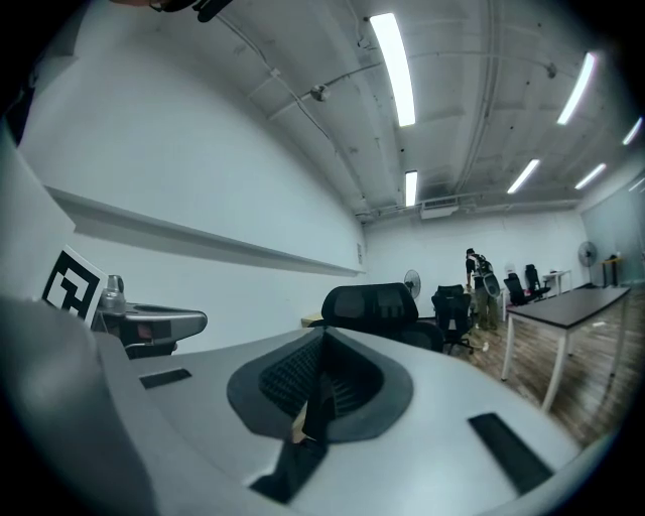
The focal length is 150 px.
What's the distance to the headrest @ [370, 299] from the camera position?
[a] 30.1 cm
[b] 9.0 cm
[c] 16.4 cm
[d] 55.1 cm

d

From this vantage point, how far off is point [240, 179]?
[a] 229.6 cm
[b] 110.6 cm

b

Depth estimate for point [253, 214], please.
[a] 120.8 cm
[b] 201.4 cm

a

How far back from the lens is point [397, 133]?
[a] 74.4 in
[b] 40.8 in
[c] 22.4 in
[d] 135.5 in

a

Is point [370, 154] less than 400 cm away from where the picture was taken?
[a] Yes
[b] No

a

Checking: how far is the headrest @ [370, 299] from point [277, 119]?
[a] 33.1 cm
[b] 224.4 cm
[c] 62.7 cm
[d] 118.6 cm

b

